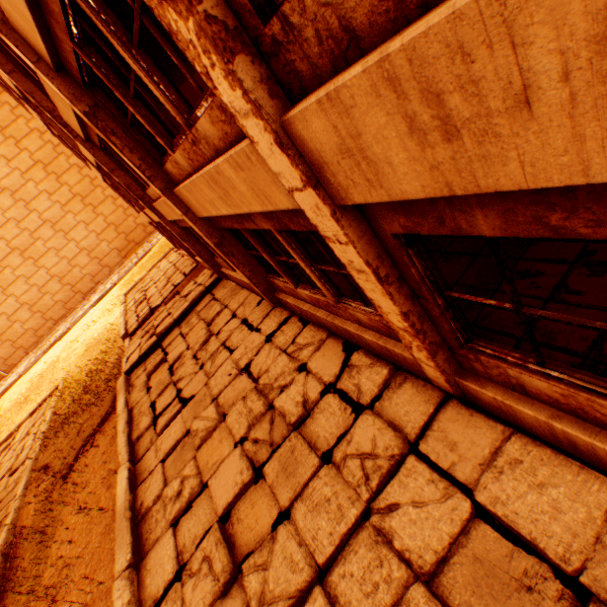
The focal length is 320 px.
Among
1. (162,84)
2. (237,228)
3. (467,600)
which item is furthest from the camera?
(237,228)

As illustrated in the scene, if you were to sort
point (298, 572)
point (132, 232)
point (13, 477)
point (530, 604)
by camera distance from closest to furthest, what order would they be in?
1. point (530, 604)
2. point (298, 572)
3. point (13, 477)
4. point (132, 232)

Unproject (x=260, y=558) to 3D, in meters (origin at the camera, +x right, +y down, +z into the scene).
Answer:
(-0.52, 3.07, 3.78)

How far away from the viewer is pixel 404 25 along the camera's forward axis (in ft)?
3.95

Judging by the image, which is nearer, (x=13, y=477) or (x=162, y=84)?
(x=162, y=84)

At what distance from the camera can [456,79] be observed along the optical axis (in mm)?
1095

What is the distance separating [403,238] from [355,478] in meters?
2.90

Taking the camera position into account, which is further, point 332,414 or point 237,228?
point 237,228

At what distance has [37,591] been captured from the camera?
7.13 meters

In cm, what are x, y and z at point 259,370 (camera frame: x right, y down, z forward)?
(-93, 140, 658)

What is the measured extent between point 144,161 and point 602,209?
664 cm

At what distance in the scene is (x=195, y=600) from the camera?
12.8 feet

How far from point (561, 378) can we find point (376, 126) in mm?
2354

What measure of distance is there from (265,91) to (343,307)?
3.32 meters

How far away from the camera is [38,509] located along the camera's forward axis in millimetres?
9047

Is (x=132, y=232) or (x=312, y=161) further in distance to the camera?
(x=132, y=232)

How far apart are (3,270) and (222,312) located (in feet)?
115

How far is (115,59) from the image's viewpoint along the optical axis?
3613mm

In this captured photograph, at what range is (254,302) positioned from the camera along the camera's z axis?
8.92 m

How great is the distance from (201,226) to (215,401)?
371cm

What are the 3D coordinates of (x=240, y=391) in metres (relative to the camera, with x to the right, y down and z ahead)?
(-1.31, 1.82, 6.51)

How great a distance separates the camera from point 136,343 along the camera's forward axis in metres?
13.5

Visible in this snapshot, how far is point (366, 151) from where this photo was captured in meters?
1.67
